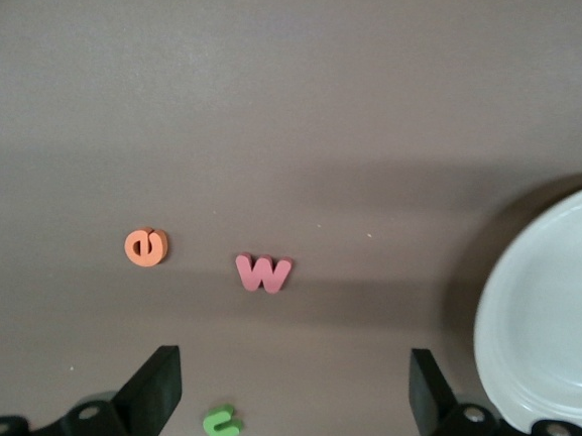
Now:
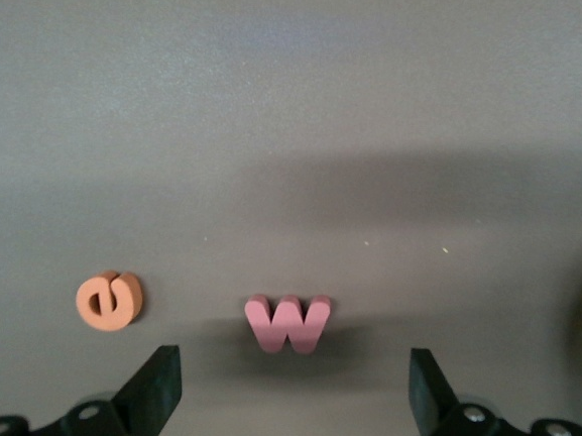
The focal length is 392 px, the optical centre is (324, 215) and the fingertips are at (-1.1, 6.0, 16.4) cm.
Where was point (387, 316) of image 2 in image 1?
[328, 275]
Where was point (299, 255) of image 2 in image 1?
[274, 229]
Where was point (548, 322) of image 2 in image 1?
[428, 294]
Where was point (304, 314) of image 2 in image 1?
[274, 268]
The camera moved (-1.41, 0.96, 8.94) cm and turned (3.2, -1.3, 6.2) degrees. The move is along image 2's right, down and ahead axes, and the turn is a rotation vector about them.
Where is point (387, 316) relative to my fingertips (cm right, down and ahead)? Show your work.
Same point in image 1: (328, 275)
Lens distortion: small
Without the rotation = (328, 275) rotated by (-3.2, 1.3, -6.2) degrees = (345, 296)
Shift in x = 345 - 387 = -42 px
Pixels from centre = 345 - 324 = 21 px
Depth = (focal length * move right - pixels from centre * move ahead) / shift = (392 * (-1.41) - 21 * 8.94) / (-42) = (-552.72 - 187.74) / (-42) = -740.46 / (-42) = 17.6 cm
Right of the camera = (x - centre x) * depth / focal length = (387 - 324) * 17.6 / 392 = 2.8 cm
Down from the camera = (y - centre y) * depth / focal length = (316 - 215) * 17.6 / 392 = 4.5 cm
From the fingertips = (right, down, depth) - fingertips = (2.8, 4.5, 17.6) - (-1.1, 6.0, 16.4) = (3.9, -1.5, 1.2) cm
If I closed now, would that point be between the fingertips? maybe
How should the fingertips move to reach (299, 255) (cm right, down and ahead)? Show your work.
Same point in image 1: (274, 229)
Lens distortion: small
Without the rotation = (274, 229) rotated by (-3.2, 1.3, -6.2) degrees = (286, 256)
Shift in x = 286 - 299 = -13 px
Pixels from centre = 286 - 324 = -38 px
Depth = (focal length * move right - pixels from centre * move ahead) / shift = (392 * (-1.41) - (-38) * 8.94) / (-13) = (-552.72 - (-339.72)) / (-13) = -213 / (-13) = 16.4 cm
Right of the camera = (x - centre x) * depth / focal length = (299 - 324) * 16.4 / 392 = -1.0 cm
Down from the camera = (y - centre y) * depth / focal length = (255 - 215) * 16.4 / 392 = 1.7 cm
From the fingertips = (right, down, depth) - fingertips = (-1.0, 1.7, 16.4) - (-1.1, 6.0, 16.4) = (0.1, -4.3, 0.0) cm
If I closed now, would that point be between the fingertips? no
